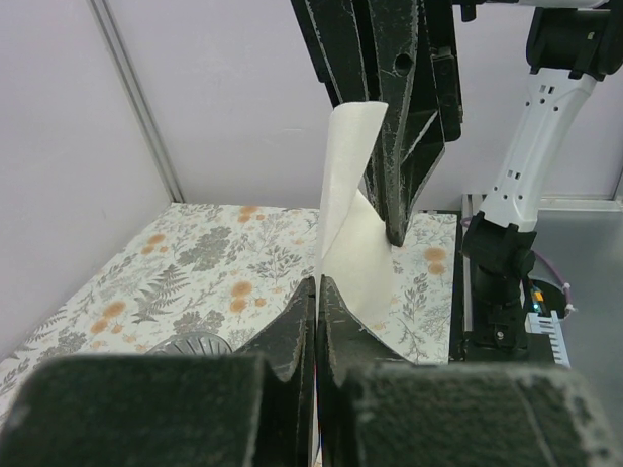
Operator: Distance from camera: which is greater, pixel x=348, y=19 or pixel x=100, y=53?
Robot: Pixel x=100, y=53.
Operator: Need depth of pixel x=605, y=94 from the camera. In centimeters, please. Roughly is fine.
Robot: 66 cm.
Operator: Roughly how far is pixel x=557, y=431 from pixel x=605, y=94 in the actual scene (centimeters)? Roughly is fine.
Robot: 84 cm.
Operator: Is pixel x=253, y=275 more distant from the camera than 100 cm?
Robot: No.
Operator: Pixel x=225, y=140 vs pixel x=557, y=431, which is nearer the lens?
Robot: Pixel x=557, y=431.
